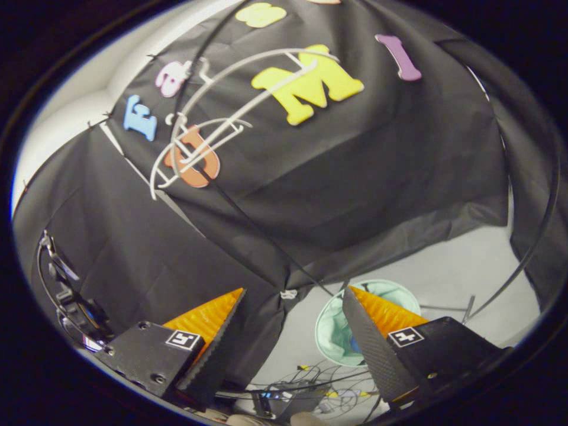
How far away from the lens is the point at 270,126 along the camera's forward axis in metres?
0.673

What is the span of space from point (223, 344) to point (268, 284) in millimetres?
1264

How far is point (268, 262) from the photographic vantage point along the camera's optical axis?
117.3 centimetres

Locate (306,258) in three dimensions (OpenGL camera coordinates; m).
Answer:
(0.126, -0.295, -1.057)

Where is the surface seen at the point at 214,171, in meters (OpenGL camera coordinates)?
(-0.312, 0.212, -0.794)

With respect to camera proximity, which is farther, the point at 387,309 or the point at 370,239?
the point at 370,239

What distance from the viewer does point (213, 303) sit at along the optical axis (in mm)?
119

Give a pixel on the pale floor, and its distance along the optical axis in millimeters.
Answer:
(445, 266), 640 millimeters

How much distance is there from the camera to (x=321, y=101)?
0.583 meters

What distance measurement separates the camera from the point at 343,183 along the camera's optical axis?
0.766 meters

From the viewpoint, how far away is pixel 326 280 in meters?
1.063

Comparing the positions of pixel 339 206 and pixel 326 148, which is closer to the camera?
pixel 326 148

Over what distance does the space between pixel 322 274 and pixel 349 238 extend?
320 mm

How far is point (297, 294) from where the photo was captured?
126.0 cm

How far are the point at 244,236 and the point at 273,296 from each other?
1.796 ft

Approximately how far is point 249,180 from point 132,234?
0.780 metres

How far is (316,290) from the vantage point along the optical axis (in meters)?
1.232
